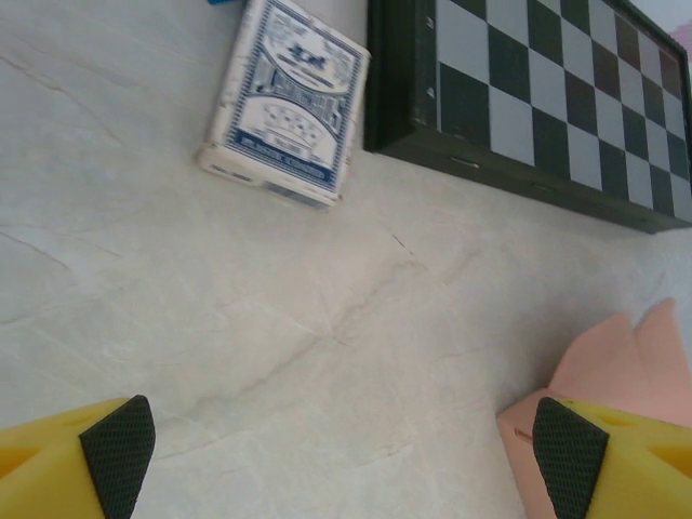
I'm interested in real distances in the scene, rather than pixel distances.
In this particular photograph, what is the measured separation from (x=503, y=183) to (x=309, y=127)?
0.15 metres

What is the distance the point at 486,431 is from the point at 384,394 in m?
0.09

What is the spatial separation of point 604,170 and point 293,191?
0.24 meters

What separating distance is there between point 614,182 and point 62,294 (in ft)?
1.14

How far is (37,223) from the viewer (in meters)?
0.15

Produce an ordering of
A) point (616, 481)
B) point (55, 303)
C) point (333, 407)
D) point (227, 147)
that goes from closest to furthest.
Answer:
point (616, 481)
point (55, 303)
point (227, 147)
point (333, 407)

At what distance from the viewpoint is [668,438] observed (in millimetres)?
70

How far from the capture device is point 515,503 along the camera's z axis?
271 millimetres

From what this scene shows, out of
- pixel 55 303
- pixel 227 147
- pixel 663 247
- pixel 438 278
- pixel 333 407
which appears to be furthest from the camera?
pixel 663 247

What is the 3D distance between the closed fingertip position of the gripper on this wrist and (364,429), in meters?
0.14

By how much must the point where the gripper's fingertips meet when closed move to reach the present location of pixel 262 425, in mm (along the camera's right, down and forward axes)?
(-36, 38, 97)

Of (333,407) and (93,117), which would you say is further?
(333,407)

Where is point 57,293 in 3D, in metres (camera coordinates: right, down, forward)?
(-0.104, 0.012, 0.155)

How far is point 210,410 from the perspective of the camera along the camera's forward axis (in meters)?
0.18

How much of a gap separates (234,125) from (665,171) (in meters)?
0.37

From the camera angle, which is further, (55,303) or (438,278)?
(438,278)

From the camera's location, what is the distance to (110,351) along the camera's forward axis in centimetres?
16.1

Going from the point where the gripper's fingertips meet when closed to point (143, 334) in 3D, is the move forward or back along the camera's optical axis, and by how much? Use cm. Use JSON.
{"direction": "forward", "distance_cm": 7.5}

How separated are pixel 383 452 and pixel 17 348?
17.0 centimetres

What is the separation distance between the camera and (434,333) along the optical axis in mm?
251

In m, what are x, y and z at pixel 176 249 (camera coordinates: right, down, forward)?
(-0.069, -0.005, 0.179)

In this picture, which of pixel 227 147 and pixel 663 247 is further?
pixel 663 247

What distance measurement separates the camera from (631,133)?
334 millimetres

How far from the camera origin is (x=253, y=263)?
0.20 metres

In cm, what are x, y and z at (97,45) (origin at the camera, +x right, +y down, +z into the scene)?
(-9.9, -8.8, 17.2)

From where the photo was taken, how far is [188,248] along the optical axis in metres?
0.18

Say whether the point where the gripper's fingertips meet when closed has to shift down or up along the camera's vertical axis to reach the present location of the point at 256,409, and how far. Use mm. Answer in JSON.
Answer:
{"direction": "down", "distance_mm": 31}
